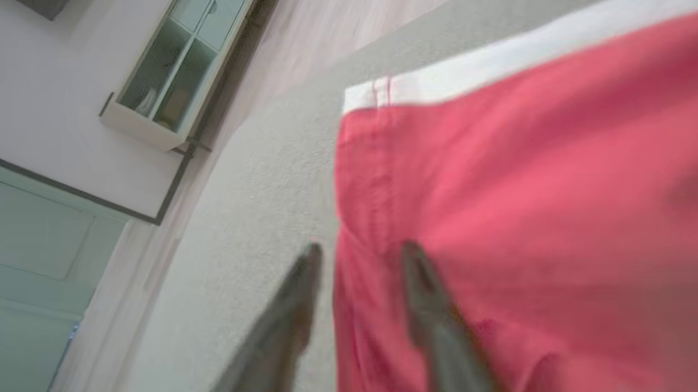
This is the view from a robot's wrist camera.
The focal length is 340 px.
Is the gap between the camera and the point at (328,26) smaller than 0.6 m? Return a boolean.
false

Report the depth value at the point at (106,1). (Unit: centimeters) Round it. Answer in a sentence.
The point at (106,1) has a depth from the camera of 189 cm.

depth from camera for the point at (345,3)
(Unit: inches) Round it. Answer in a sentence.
The distance between the lens and the point at (345,3) is 57 in.

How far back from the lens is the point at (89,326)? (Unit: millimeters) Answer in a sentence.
The distance from the camera to the point at (89,326) is 2196 mm.

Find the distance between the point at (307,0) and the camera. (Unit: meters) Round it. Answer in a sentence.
The z-distance from the camera to the point at (307,0) is 1.83 m.

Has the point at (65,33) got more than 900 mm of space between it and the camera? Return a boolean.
true

